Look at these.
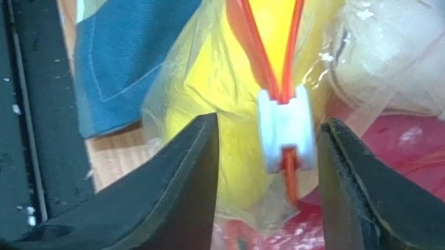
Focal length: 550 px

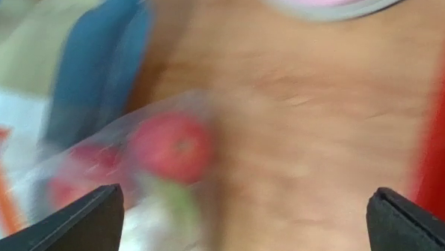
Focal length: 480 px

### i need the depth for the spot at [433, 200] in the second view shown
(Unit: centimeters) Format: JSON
{"value_cm": 33.1}

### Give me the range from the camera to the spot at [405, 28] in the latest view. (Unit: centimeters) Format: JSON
{"value_cm": 40.4}

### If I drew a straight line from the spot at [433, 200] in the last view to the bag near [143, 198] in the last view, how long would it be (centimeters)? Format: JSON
{"value_cm": 24.1}

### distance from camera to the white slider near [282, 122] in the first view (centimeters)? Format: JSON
{"value_cm": 14.9}

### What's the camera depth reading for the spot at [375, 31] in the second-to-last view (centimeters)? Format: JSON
{"value_cm": 16.3}

